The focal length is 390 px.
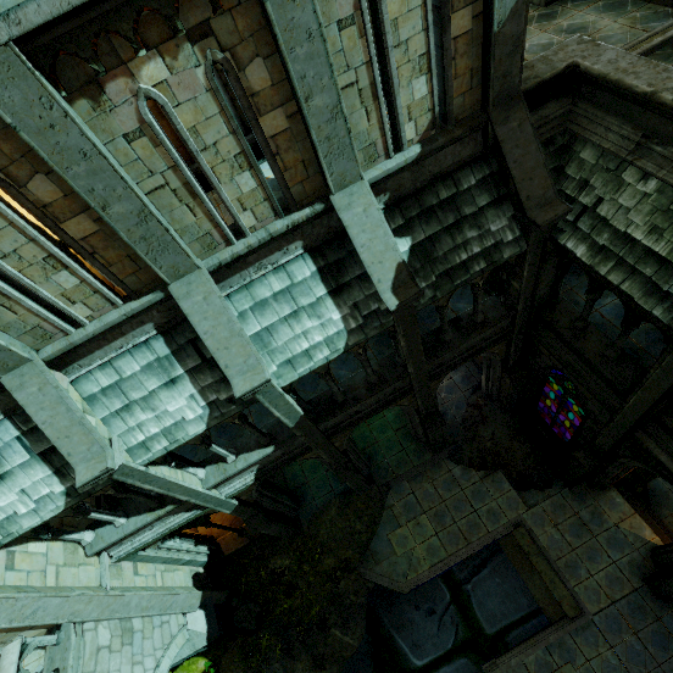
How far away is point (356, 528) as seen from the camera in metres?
13.9

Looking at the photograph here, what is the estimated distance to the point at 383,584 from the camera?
42.8 feet

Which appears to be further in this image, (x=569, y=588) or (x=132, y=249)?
(x=569, y=588)

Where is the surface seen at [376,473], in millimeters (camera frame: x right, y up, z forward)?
(1555, -5328, 14817)

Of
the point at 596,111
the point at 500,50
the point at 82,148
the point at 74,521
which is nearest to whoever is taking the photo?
the point at 82,148

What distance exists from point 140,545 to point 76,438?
17.0ft

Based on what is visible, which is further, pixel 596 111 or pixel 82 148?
pixel 596 111

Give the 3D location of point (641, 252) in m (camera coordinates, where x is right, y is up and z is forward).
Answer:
(5.36, 1.45, 6.67)

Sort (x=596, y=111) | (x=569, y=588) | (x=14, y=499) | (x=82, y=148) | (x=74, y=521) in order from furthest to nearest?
(x=569, y=588), (x=74, y=521), (x=14, y=499), (x=596, y=111), (x=82, y=148)

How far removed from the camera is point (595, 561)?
1160 centimetres

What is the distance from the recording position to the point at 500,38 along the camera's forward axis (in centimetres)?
614

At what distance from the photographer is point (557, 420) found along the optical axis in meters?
14.2

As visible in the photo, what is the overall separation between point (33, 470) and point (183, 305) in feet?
15.0

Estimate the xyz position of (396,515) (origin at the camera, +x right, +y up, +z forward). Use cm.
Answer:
(224, -659, 1399)

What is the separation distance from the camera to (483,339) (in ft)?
34.8

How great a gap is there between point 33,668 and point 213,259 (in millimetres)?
10185

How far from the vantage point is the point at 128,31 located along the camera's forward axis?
15.2 ft

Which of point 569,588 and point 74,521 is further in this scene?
point 569,588

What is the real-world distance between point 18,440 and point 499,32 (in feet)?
35.8

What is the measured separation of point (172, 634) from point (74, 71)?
13.7 meters

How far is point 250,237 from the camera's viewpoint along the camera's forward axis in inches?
277

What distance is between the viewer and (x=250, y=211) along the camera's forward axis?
267 inches

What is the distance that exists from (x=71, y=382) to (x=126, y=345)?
1204 mm
